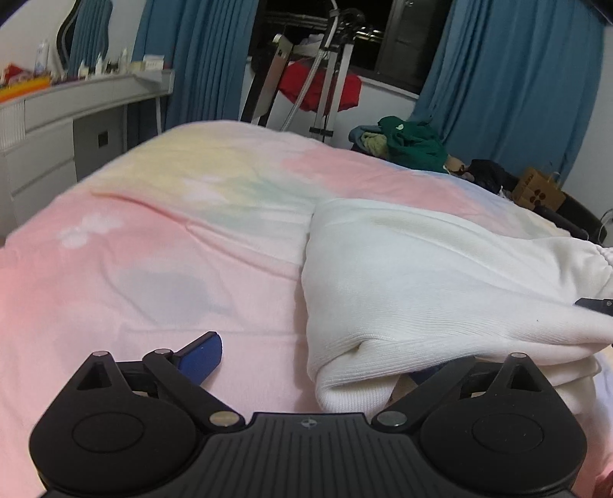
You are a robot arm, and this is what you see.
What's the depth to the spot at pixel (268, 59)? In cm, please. The camera is 82.6 cm from the spot at pixel (268, 59).
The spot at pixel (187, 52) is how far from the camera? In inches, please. That's 52.2 in.
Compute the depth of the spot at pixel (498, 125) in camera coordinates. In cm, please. Estimated at 140.1 cm.
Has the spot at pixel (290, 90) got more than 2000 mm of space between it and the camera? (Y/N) N
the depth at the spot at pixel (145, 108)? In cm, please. It's 151.1 cm away.
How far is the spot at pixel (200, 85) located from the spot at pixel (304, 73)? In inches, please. Just about 30.7 in.
